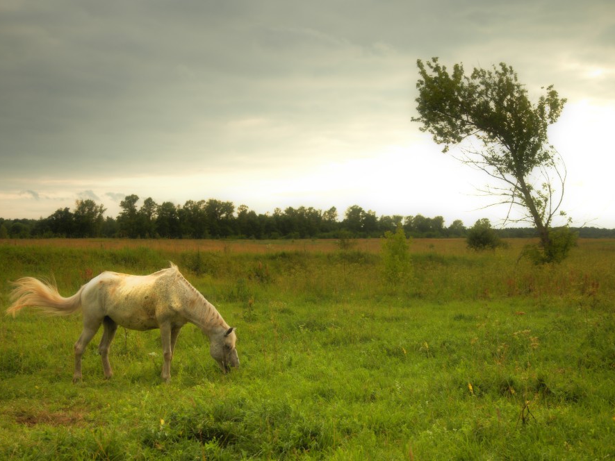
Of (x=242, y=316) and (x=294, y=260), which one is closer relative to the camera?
(x=242, y=316)

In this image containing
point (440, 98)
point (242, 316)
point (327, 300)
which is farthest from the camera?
point (440, 98)

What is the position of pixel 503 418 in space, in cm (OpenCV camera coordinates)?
(215, 207, 482)

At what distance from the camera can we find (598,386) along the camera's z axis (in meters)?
5.96

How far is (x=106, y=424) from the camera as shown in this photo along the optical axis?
194 inches

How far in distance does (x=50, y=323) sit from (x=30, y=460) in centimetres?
839

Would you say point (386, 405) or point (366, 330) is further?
point (366, 330)

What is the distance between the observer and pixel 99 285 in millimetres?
7518

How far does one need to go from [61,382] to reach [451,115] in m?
20.2

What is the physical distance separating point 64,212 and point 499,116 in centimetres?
4363

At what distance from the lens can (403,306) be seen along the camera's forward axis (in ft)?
44.4

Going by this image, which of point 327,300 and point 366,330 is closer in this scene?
point 366,330

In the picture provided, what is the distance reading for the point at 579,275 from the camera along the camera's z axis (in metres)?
15.0

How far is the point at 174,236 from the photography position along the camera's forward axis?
53.5 meters

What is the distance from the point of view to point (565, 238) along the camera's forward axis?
63.1ft

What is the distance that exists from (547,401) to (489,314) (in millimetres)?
6022

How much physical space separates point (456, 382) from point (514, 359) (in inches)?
68.5

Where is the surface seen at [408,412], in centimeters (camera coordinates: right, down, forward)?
(121, 220, 527)

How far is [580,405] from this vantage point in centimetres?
543

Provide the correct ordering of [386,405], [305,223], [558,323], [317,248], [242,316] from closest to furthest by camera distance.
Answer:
[386,405], [558,323], [242,316], [317,248], [305,223]

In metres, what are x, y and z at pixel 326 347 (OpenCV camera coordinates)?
(0.39, 2.39, 8.87)

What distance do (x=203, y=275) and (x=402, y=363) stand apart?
13.1m

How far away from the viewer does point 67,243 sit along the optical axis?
24.0 m
